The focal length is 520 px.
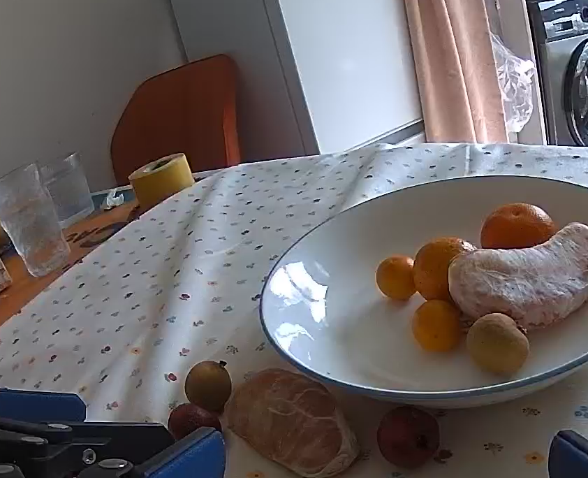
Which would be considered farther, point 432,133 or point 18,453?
point 432,133

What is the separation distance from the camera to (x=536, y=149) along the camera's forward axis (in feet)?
1.528

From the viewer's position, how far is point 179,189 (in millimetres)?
655

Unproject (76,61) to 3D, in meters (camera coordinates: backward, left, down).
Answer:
(-1.318, 0.622, -0.506)

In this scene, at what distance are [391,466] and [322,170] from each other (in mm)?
424

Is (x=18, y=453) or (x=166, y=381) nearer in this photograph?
(x=18, y=453)

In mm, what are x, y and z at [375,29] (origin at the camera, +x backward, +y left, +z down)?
(-1162, -175, -502)

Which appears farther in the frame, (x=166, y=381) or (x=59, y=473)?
(x=166, y=381)

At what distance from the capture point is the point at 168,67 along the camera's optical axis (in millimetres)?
1472

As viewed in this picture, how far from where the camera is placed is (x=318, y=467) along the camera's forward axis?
0.649 feet

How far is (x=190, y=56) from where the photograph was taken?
4.708 feet

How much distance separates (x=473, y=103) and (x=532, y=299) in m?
1.182

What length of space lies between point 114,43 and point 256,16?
51.3 cm

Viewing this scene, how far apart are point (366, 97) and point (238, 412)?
1.053 meters

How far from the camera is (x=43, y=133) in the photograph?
1305mm

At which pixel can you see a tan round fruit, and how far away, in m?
[498,342], 0.206 m

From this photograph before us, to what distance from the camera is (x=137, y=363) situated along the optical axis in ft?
1.066

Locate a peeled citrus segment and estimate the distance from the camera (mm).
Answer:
[526,272], 233 mm

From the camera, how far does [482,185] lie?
1.084 feet
